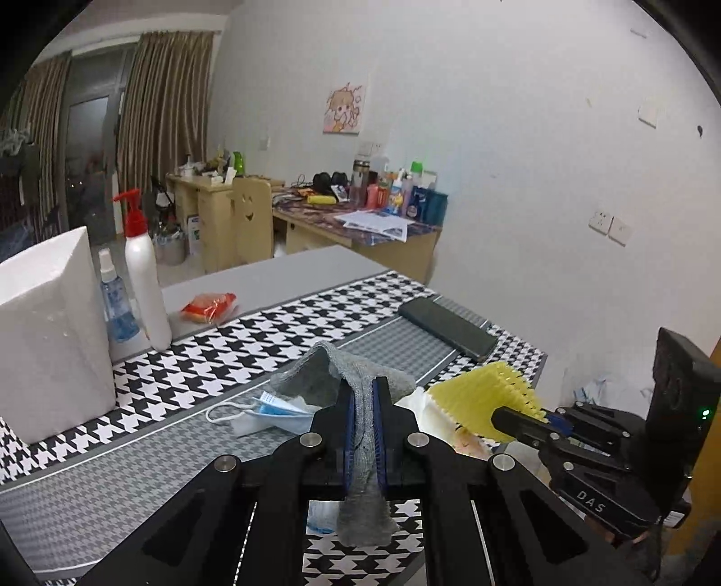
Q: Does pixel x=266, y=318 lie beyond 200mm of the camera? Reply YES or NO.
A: YES
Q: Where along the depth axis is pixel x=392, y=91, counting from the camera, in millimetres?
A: ~1043mm
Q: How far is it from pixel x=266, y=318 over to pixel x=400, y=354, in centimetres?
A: ~19.5cm
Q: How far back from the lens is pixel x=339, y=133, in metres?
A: ~1.338m
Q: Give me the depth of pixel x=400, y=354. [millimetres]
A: ~366mm
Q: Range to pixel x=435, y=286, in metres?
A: ~1.288m
